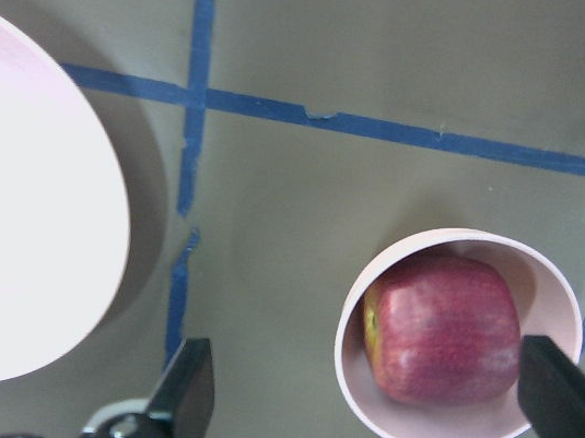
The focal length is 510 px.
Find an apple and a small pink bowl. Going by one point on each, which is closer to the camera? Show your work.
Apple: at (439, 311), depth ≈ 22.3 cm
Small pink bowl: at (542, 295), depth ≈ 25.7 cm
Compare the depths: 22.3 < 25.7
Answer: apple
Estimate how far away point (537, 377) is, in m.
0.133
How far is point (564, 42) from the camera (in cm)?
25.4
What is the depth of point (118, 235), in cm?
24.7
